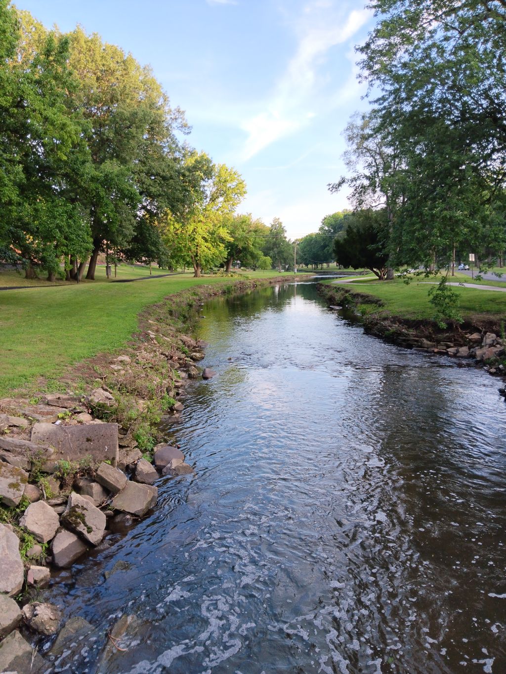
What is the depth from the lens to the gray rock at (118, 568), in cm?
525.4
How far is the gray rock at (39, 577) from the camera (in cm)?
486.7
